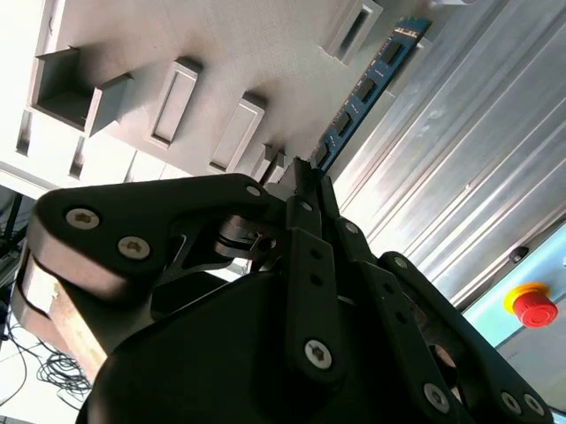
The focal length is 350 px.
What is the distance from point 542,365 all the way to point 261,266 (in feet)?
1.247

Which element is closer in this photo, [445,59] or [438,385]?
[438,385]

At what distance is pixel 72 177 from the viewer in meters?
0.276

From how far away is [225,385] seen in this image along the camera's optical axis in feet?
0.197

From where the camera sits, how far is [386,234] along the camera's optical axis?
30.2cm

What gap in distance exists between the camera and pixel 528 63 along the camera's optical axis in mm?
229

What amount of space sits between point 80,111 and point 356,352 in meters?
0.224

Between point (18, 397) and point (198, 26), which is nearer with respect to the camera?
point (198, 26)

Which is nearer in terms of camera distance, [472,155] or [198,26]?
[198,26]

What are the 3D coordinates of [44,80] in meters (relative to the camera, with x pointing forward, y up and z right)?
(0.200, 0.074, -0.137)

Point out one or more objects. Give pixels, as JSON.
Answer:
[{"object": "long blue-green circuit-board ram stick", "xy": [367, 84]}]

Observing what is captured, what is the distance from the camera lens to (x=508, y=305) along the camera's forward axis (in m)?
0.296

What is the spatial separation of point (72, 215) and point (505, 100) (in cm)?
27.2

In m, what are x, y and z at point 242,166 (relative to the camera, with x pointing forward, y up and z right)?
(0.263, 0.032, -0.029)

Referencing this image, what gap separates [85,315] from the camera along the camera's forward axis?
69mm

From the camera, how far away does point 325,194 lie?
146 millimetres

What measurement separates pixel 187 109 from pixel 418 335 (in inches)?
8.23

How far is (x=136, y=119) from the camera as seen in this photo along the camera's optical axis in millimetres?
245
